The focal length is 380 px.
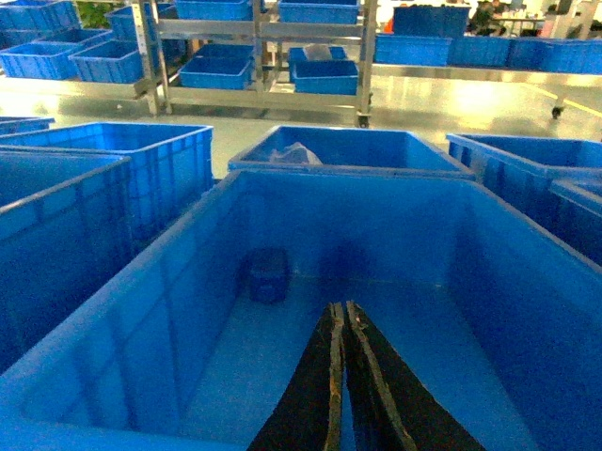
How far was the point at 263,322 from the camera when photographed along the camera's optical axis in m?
0.459

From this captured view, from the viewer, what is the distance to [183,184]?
0.807 m

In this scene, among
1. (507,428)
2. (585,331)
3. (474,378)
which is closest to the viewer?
(585,331)

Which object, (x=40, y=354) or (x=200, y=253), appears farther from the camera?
(x=200, y=253)

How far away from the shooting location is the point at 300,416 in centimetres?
6.3

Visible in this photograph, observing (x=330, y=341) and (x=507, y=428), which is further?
(x=507, y=428)

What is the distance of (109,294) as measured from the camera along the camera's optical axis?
21.3 centimetres

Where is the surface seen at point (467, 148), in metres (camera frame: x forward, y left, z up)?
(0.813, -0.336, 0.181)

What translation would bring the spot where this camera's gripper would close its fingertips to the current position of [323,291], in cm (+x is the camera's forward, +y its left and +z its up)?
(42.1, -1.0, -5.7)

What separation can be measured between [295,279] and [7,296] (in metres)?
0.325

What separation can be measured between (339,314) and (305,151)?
657 millimetres

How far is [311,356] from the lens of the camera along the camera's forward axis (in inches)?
3.05

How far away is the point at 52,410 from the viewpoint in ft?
0.519

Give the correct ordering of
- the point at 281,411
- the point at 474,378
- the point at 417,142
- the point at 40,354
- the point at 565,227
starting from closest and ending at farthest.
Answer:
the point at 281,411, the point at 40,354, the point at 474,378, the point at 565,227, the point at 417,142

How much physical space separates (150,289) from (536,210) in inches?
20.49

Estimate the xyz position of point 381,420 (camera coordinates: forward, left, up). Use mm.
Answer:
(70, -13, -35)

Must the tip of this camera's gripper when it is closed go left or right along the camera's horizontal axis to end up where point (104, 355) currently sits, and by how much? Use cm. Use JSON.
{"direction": "left", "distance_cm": 11.5}

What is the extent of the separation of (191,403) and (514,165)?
1.842 ft

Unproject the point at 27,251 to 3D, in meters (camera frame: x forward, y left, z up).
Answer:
(0.363, 0.271, -0.017)

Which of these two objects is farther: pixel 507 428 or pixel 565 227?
pixel 565 227

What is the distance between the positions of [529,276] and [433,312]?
16.6 centimetres

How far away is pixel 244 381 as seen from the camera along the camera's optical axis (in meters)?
0.371

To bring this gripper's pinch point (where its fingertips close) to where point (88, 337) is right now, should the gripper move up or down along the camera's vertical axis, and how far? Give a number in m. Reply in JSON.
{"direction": "down", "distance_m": 0.029}

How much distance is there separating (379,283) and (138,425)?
0.371 meters

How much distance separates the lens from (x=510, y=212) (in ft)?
1.238

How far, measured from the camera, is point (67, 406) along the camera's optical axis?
16.8 cm

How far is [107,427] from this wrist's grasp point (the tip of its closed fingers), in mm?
174
